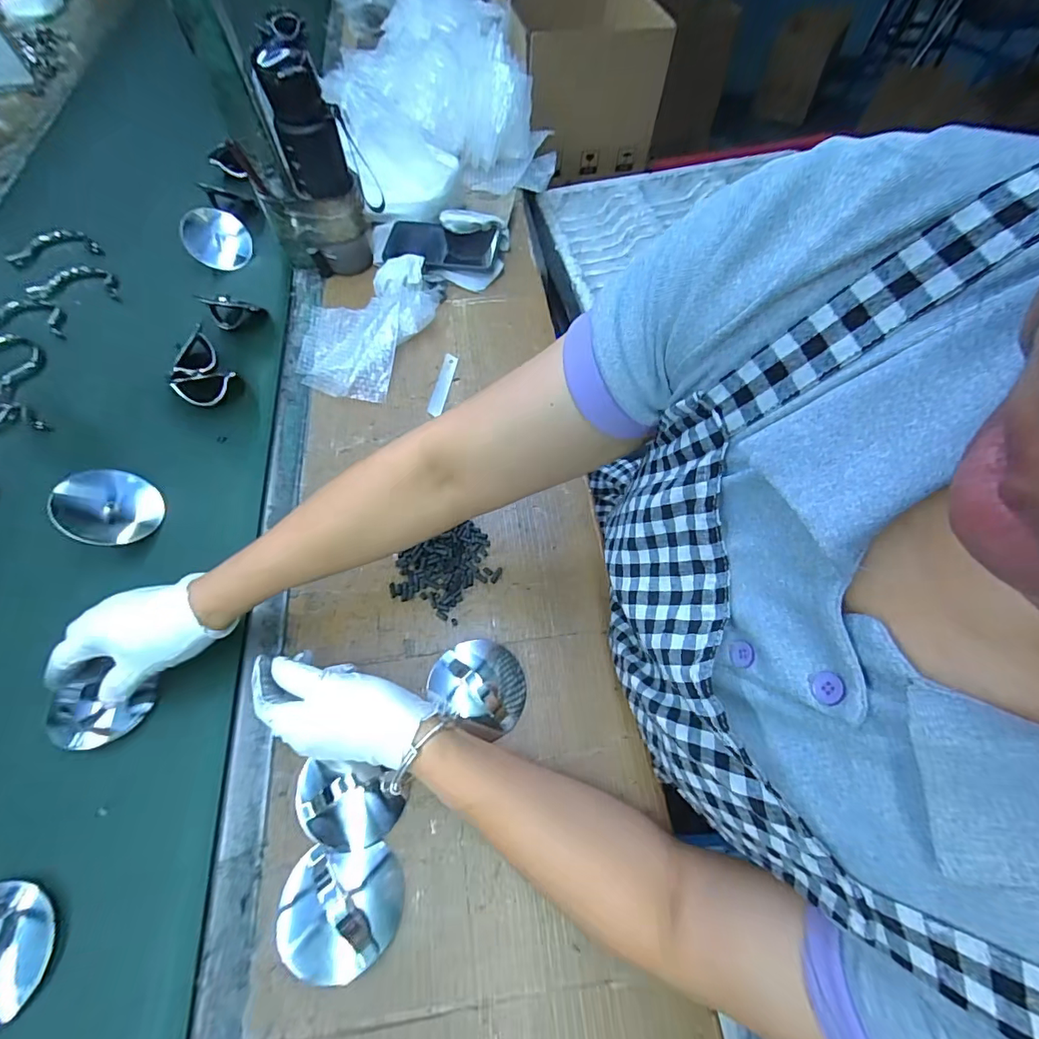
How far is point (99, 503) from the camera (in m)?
0.464
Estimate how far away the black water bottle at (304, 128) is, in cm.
59.4
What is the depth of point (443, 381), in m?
0.589
